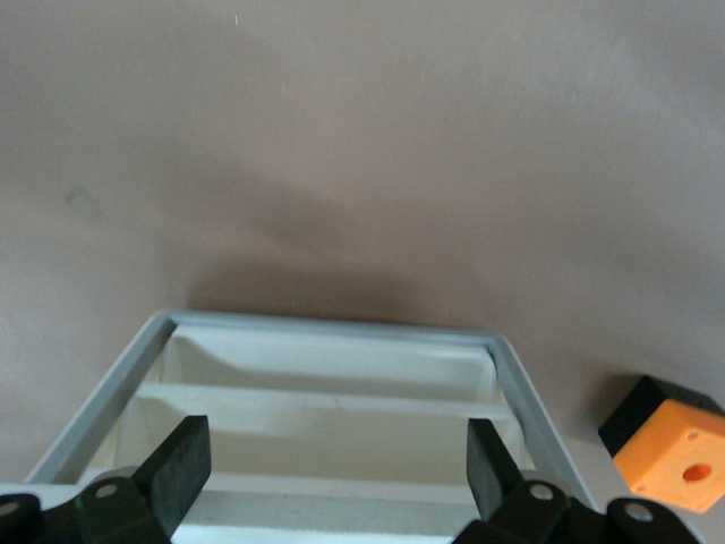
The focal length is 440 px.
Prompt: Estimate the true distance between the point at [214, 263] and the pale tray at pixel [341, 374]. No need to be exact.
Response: 13 centimetres

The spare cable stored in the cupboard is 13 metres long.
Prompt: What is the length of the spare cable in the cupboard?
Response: 13 metres

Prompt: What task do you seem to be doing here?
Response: You may be sorting or placing items into the divided container, though no item is clearly in your grip.

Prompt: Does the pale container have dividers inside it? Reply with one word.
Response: Yes

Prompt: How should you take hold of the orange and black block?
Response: Open your fingers around two opposite sides of the block and close them gently until it's held firmly.

